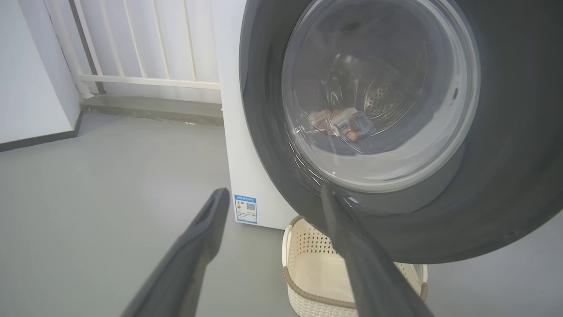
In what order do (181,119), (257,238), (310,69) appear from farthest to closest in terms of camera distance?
(181,119) > (257,238) > (310,69)

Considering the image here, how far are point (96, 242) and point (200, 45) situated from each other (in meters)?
1.062

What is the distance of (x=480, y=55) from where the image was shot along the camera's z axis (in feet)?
1.152

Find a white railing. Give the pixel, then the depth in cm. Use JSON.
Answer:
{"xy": [145, 79], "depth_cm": 131.6}

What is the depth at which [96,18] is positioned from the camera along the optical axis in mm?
1177

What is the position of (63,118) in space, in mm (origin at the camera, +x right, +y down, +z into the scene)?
(-1124, -259, 1059)

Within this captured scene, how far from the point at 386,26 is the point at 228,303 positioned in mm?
677

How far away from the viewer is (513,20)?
0.303 meters

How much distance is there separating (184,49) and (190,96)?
28.2 cm

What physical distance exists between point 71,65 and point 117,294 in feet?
5.131

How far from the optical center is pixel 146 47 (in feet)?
4.011

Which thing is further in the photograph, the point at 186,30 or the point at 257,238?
the point at 186,30

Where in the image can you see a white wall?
[31,66]

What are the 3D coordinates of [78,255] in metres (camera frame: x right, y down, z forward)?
(-0.535, 0.228, 0.543)

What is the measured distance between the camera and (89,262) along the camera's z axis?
1.743 ft

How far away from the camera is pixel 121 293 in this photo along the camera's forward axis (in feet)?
1.579

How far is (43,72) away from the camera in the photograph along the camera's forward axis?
0.939 m

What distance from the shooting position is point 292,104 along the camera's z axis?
19.54 inches

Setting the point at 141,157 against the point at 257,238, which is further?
the point at 141,157
